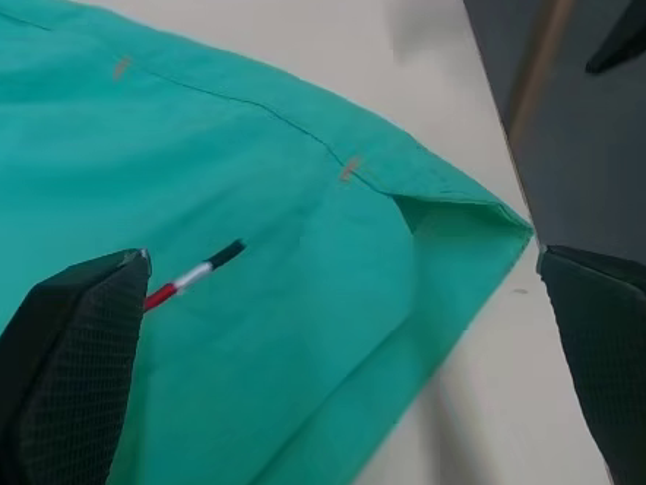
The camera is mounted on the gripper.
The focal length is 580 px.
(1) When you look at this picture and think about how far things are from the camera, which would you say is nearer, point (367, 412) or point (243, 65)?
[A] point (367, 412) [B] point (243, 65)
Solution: [A]
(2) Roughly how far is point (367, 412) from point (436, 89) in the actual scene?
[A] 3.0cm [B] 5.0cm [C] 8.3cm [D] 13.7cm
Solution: [D]
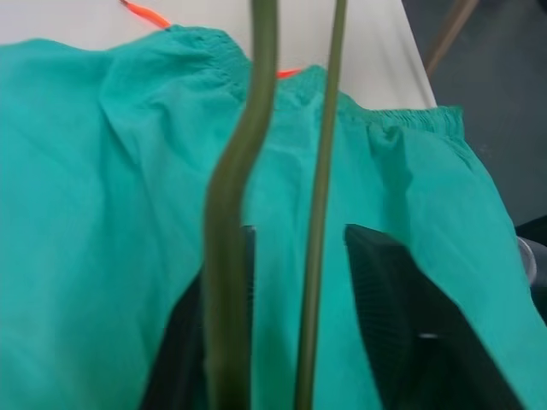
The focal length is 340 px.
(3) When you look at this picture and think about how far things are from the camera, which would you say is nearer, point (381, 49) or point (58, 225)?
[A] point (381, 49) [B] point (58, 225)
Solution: [B]
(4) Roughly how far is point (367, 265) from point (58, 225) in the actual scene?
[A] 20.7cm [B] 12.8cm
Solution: [B]
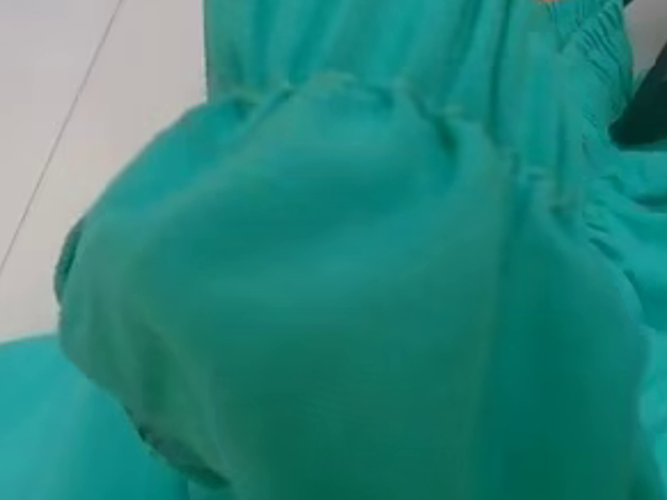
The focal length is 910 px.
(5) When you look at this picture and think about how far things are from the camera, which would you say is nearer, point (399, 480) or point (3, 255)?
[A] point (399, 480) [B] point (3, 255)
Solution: [A]
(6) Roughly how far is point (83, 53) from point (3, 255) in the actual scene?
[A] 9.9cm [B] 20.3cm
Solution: [A]
